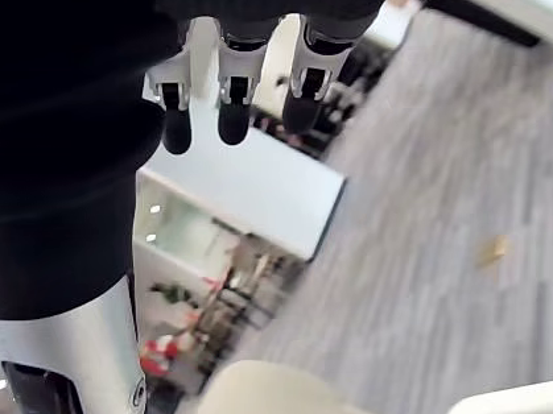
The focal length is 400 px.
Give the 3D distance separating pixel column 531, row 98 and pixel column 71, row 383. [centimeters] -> 206.1
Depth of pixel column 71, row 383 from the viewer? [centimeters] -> 7.1
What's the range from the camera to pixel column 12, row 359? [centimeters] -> 6.8
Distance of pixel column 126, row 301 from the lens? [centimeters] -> 7.7
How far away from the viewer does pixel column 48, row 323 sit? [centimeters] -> 6.5
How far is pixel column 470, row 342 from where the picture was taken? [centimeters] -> 132.7
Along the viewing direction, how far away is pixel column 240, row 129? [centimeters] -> 19.4
